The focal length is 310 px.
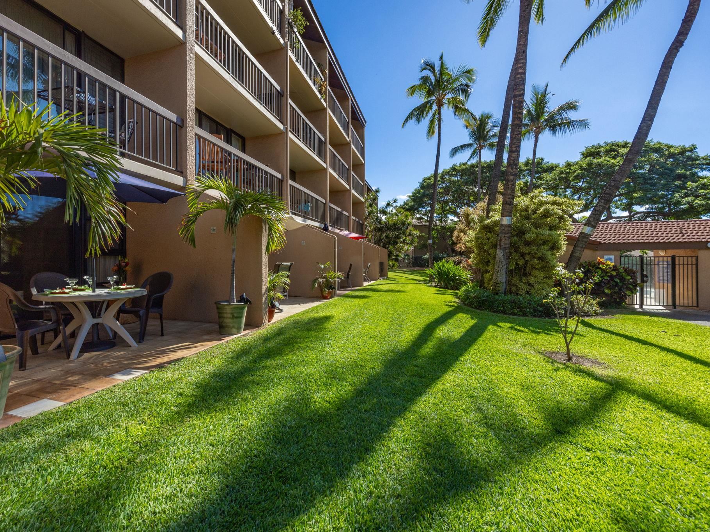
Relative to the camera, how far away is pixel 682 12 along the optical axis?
875 cm

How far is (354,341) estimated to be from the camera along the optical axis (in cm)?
527

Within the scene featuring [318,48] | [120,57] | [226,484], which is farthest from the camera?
[318,48]

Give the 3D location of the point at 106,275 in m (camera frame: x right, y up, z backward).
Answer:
(-5.35, -0.20, -6.31)

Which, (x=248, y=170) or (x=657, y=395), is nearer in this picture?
(x=657, y=395)

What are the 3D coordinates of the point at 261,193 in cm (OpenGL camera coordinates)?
(-169, 130, -542)

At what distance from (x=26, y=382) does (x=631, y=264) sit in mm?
17483

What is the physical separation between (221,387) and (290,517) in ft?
6.17

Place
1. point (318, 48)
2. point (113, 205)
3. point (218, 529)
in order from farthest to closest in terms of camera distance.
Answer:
point (318, 48) → point (113, 205) → point (218, 529)

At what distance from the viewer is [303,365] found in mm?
4039

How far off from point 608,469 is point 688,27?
11.7 metres

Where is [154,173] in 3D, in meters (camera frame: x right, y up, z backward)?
(-3.52, 1.63, -5.19)

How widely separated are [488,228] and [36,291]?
11.0m

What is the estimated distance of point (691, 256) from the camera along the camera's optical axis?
39.6ft

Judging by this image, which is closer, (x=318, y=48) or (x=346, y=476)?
(x=346, y=476)

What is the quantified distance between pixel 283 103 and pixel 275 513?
11.2 meters

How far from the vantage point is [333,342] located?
16.9ft

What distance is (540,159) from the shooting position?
3414cm

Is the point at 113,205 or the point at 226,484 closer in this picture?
the point at 226,484

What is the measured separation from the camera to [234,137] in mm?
10232

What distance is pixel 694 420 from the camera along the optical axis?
312cm

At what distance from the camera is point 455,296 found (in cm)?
1227

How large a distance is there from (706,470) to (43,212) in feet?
29.5
